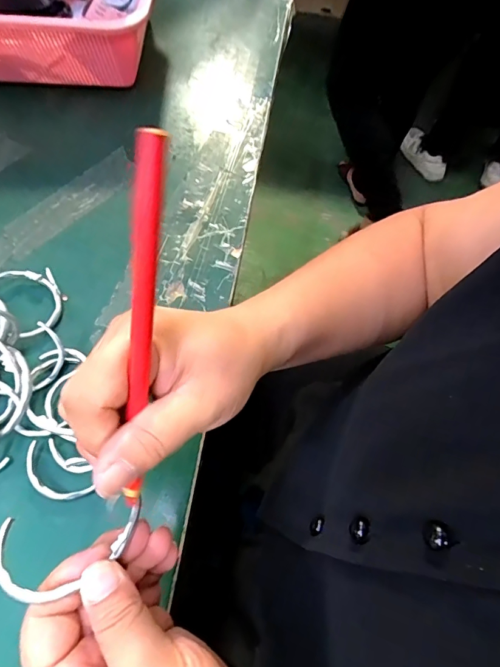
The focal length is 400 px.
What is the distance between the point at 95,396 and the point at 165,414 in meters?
0.029

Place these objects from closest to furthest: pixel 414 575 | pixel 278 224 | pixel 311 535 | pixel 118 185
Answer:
1. pixel 414 575
2. pixel 311 535
3. pixel 118 185
4. pixel 278 224

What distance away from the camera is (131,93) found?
45.2 cm

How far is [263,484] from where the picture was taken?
354mm

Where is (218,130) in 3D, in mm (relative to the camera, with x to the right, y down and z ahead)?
(-34, -217, 432)

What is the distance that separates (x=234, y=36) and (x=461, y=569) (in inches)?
23.48

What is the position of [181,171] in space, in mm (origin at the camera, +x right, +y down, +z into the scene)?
(-68, -162, 405)

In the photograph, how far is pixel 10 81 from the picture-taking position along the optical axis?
44.5 cm

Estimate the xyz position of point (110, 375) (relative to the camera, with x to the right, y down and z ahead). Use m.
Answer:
(-0.055, 0.017, 0.161)

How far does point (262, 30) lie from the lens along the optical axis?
520 mm

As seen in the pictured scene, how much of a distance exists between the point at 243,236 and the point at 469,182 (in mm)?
1486

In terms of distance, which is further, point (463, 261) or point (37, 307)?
point (37, 307)

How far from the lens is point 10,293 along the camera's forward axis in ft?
1.123

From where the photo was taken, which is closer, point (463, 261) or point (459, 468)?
point (459, 468)

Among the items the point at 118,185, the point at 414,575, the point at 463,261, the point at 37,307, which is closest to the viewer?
the point at 414,575

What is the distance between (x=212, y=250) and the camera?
36.7 cm

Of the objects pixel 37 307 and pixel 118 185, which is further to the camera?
pixel 118 185

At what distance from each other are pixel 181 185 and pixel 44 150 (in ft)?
0.487

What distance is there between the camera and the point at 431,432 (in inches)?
7.23

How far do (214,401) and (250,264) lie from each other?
1.101m

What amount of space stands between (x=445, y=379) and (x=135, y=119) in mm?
415

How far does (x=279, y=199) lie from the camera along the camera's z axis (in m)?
1.264

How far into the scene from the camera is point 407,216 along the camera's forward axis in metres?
0.315
